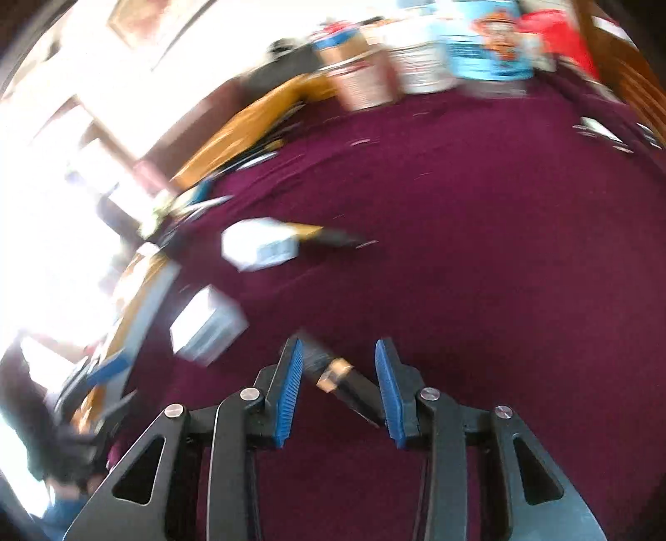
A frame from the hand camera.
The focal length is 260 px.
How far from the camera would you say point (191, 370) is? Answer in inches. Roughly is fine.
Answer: I'd say 8 in.
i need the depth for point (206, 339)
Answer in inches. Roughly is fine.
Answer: I'd estimate 7 in.
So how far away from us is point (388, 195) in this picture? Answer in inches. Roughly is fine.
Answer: It's about 7 in away.
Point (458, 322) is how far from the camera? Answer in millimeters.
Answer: It's 121 mm away.
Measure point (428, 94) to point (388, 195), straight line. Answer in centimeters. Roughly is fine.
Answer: About 20 cm apart.
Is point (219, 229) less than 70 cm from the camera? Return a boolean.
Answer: True
